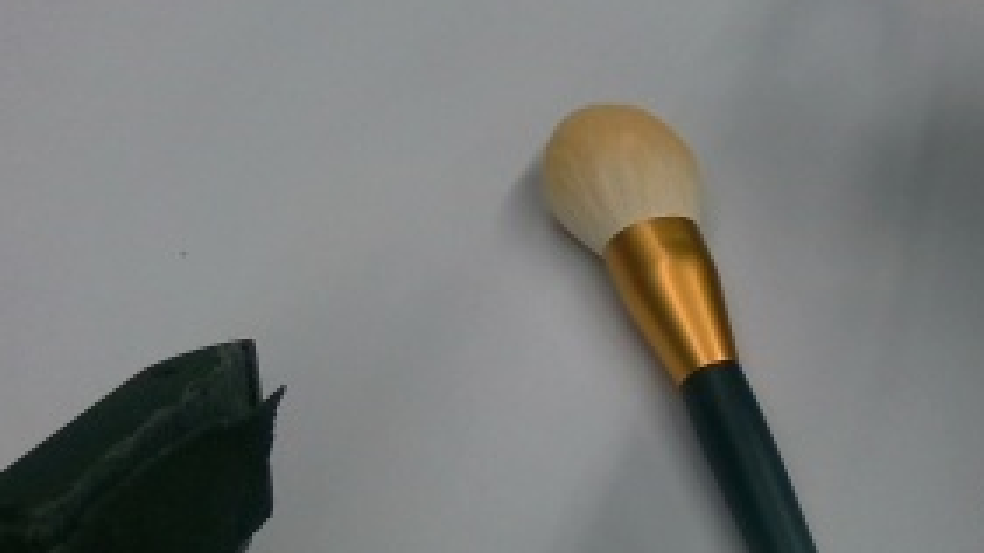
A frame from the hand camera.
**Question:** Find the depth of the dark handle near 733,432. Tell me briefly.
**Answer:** Measured from the camera, the dark handle near 733,432 is 7.0 inches away.

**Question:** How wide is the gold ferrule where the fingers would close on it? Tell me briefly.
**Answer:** The gold ferrule is approximately 1.0 inches in width.

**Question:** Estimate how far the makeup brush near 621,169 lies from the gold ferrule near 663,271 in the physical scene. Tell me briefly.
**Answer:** Between the gold ferrule near 663,271 and the makeup brush near 621,169, the distance is 1.2 inches.

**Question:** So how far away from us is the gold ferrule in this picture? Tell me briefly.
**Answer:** The gold ferrule is at a depth of 7.9 inches.

